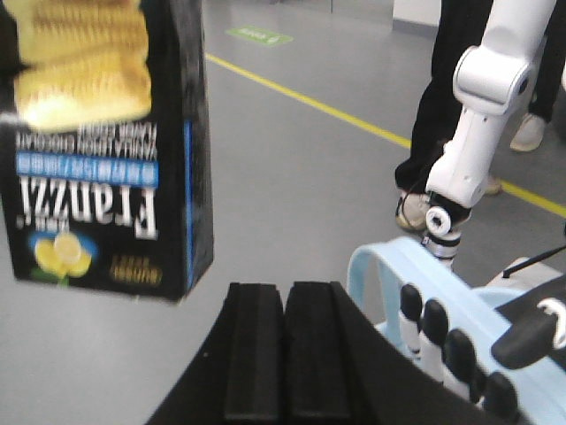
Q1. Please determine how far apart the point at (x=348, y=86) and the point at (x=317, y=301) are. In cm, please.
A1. 285.1 cm.

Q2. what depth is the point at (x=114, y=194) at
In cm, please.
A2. 17.3 cm.

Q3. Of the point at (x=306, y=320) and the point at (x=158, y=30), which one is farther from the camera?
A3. The point at (x=158, y=30).

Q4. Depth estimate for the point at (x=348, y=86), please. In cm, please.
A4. 282.3 cm.

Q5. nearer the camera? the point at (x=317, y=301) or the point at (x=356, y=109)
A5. The point at (x=317, y=301).

